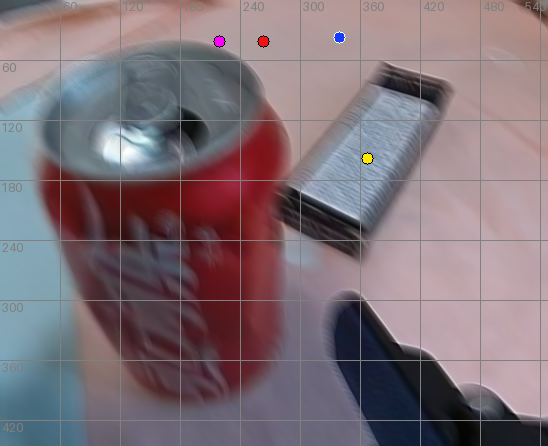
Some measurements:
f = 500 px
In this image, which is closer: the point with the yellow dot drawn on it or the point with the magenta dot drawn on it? Of the point with the yellow dot drawn on it and the point with the magenta dot drawn on it, the camera is closer to the point with the yellow dot drawn on it.
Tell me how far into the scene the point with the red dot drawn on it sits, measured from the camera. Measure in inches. Looking through the camera, the point with the red dot drawn on it is about 13.5 inches away.
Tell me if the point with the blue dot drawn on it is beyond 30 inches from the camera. no
